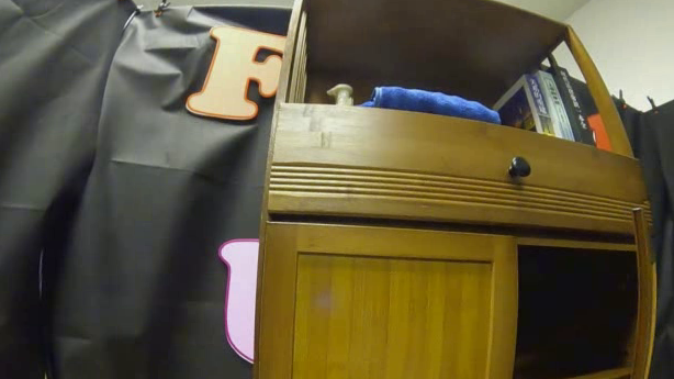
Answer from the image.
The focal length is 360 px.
**Please tell me whether point x=540, y=235 or point x=99, y=107 is farther from the camera.**
point x=99, y=107

**Under 100cm from the camera, point x=104, y=67? Answer yes or no.**
yes

**Pick the farther one: point x=564, y=159 or point x=379, y=376.**
point x=564, y=159

**Estimate depth: point x=89, y=341.**
43.1cm

**What depth does the camera see point x=409, y=174 at?**
25.6cm

